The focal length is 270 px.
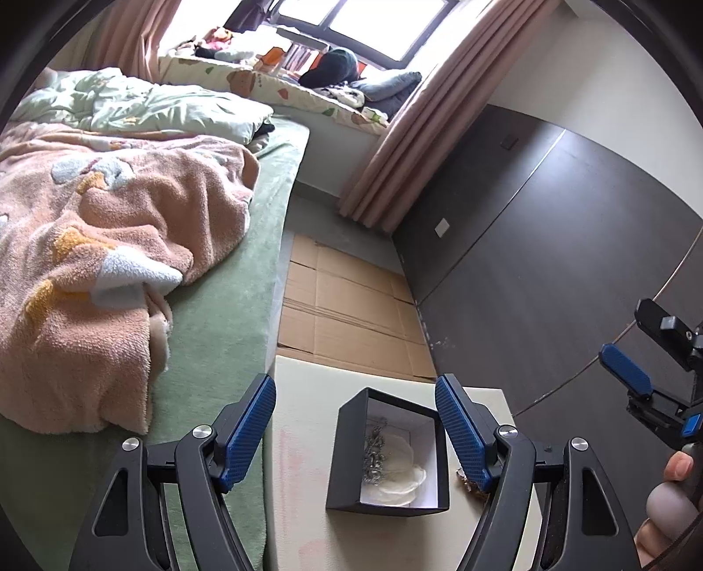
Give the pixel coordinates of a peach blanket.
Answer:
(102,264)

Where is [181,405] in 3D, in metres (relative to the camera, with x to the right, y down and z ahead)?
(-0.155, 0.090, 0.197)

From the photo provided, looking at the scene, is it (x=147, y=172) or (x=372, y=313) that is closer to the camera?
(x=147, y=172)

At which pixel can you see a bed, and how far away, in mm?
[211,334], 263 mm

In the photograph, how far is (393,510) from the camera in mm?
185

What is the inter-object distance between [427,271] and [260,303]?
1.19m

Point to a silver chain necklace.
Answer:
(374, 449)

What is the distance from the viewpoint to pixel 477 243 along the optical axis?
43.69 inches

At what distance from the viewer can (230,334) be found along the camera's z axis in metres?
0.28

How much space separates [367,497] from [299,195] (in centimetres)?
168.5

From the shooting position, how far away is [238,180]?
0.44m

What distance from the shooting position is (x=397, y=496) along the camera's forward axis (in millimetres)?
229

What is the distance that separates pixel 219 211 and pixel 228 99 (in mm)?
600

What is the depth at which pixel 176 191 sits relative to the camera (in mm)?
267

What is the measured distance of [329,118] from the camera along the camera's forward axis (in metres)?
1.27

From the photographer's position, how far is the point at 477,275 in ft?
3.51

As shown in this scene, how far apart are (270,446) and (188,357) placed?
0.390 ft

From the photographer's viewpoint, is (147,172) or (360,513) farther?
(147,172)

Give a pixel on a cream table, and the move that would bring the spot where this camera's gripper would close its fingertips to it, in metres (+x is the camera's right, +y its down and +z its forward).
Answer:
(304,462), offset (-0.046, 0.114, 0.093)

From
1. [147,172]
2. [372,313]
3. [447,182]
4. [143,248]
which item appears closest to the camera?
[143,248]

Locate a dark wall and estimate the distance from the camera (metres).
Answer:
[550,264], 0.753 metres

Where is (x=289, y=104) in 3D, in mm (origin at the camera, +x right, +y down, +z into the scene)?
(-359, -1127, 1177)
